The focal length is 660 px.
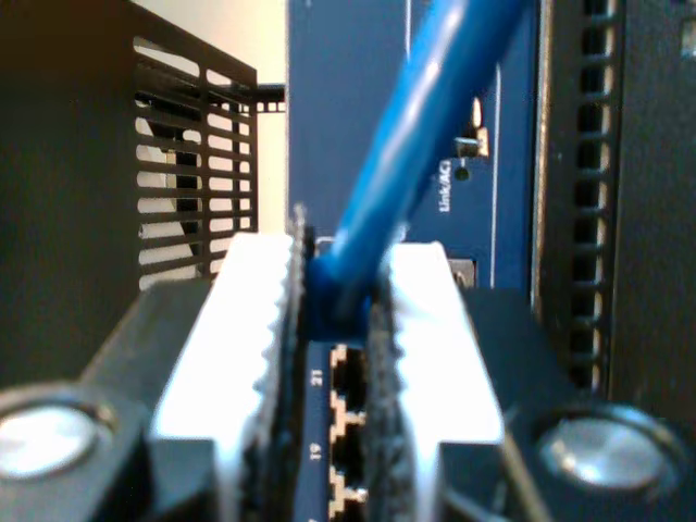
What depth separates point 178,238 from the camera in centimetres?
43.8

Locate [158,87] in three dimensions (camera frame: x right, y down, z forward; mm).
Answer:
(-119, -103, 401)

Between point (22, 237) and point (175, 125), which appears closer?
point (22, 237)

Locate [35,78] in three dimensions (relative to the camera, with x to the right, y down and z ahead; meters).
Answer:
(-0.143, -0.080, 0.298)

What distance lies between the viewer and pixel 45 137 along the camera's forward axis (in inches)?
12.06

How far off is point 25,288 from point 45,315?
2.0 cm

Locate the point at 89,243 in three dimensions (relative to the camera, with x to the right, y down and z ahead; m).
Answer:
(-0.137, -0.008, 0.343)

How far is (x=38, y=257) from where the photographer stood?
0.308 meters

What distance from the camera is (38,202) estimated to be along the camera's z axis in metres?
0.305

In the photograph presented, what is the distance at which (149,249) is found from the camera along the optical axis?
15.82 inches

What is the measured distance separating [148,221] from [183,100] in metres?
0.089

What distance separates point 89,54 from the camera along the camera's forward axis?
334mm

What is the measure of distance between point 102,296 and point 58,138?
0.088 m

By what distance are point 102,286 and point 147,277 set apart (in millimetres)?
46

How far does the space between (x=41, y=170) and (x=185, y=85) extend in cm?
15.2

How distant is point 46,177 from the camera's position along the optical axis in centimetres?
30.9

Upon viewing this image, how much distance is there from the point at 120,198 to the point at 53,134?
0.062 m

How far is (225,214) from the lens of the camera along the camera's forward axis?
0.510 metres

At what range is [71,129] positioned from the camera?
32.4cm
